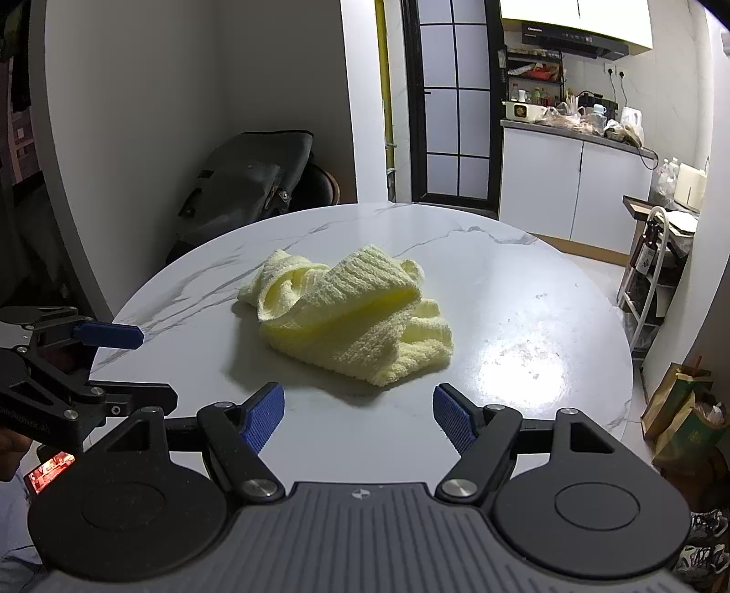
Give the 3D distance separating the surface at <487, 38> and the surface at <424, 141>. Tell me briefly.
Around 992 mm, point to point.
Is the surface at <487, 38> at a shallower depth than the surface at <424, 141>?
yes
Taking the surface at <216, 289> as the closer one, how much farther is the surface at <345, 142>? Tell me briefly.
505 mm behind.
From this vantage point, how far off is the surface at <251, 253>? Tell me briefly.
The camera is 441 mm from the surface at <251, 253>.
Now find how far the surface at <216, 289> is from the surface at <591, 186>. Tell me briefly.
About 2035 mm.
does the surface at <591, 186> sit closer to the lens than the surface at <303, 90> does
no
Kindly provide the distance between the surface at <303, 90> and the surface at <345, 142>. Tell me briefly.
Estimated: 208 mm.
